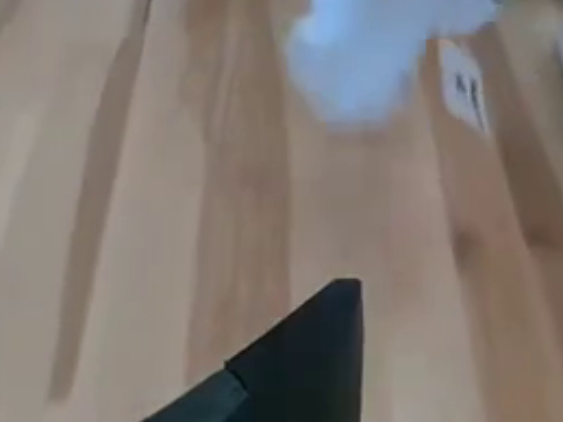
Q1. Tell me the distance from the viewpoint to the spot at pixel 253,216.
A1. Looks like 38.3 centimeters.

Q2. Find the depth of the spot at pixel 229,153.
A2. Its depth is about 41.1 centimeters.

Q3. Compute the depth of the spot at pixel 542,131 in camera coordinates.
A3. The depth is 44.9 centimeters.

Q4. how far away is the spot at pixel 192,151 from the camera in this shot
A4. It's 41.0 centimeters away.

Q5. I need the actual distance from the spot at pixel 492,277 to the spot at pixel 192,151, not the on-screen one.
A5. It comes to 18.2 centimeters.

Q6. Tell me the distance between the camera and the spot at pixel 546,48.
A6. The spot at pixel 546,48 sits about 51.4 centimeters away.

